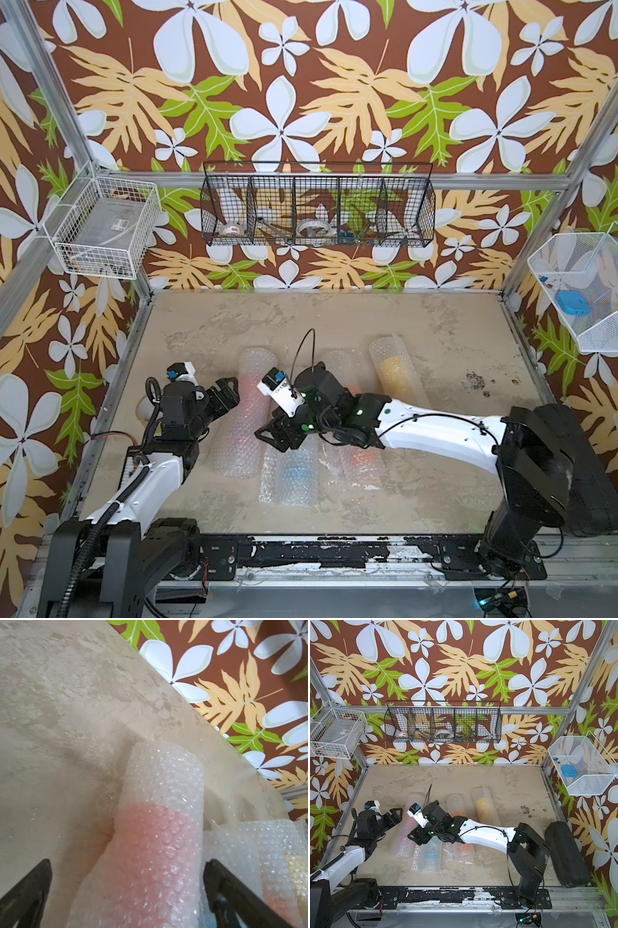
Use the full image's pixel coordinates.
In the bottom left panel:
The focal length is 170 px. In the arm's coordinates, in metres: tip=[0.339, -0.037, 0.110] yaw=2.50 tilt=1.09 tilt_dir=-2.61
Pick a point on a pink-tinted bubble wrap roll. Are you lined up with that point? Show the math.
Pink-tinted bubble wrap roll: at (159, 834)
Going straight down, the gripper lands at: (68, 870)
Gap right in the picture ≈ 0.046 m
Gap up in the picture ≈ 0.024 m
Picture right, in the arm's axes = (cos(yaw), sin(yaw)) = (cos(2.50), sin(2.50)) = (-0.801, 0.598)
Picture up, in the arm's axes = (-sin(yaw), cos(yaw)) = (-0.598, -0.801)
Move = gap right * picture right + gap up * picture up = 0.046 * (-0.801, 0.598) + 0.024 * (-0.598, -0.801) = (-0.051, 0.008) m
New position = tip + move = (0.339, -0.037) + (-0.051, 0.008) = (0.288, -0.029) m
Distance to move = sqrt((-0.051)^2 + 0.008^2) = 0.052 m
Lined up (within 0.02 m)? 0.052 >= 0.02, so no
